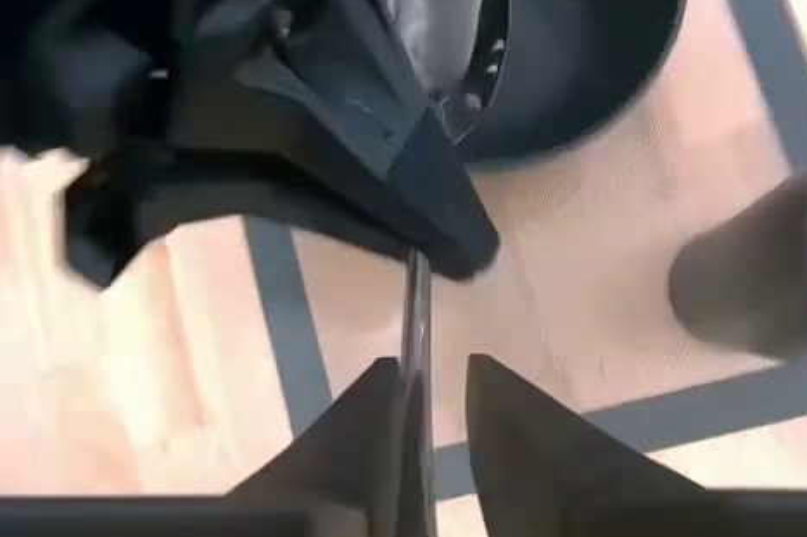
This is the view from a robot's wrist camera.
### You're looking through the wrist camera. How would you move to aim straight at the black bowl located at (597, 18)? Give it in cm. Roughly is fine. Digits only. Count right and down as positive.
[9, -8]

### How much distance separates the camera from the black bowl located at (597, 18)? Give it in cm. Roughly is fine. Digits only.
26

